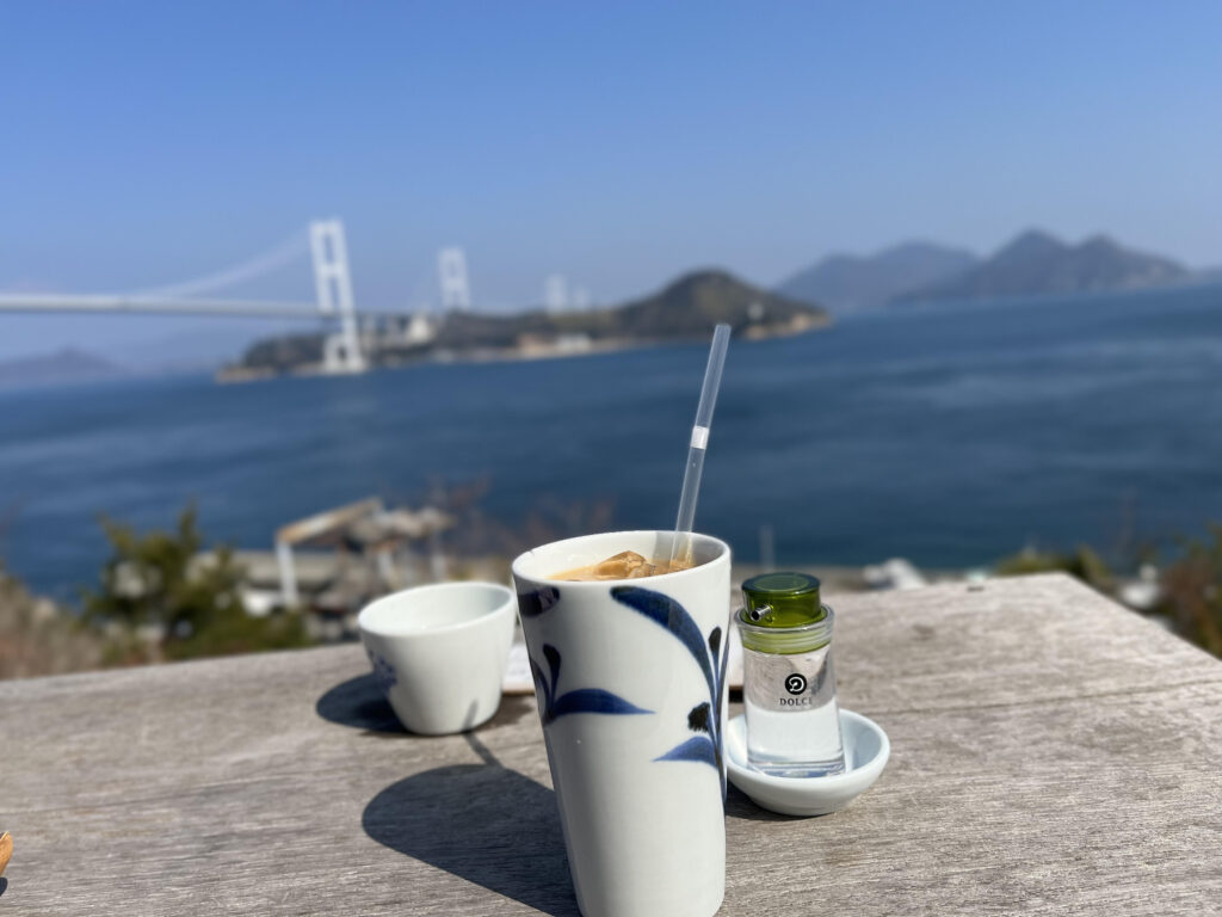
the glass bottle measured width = 39 mm
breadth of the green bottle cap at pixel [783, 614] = 38 mm
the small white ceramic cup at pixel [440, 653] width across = 79 mm
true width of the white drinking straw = 6 mm
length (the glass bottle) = 89 mm
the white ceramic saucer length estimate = 70 mm
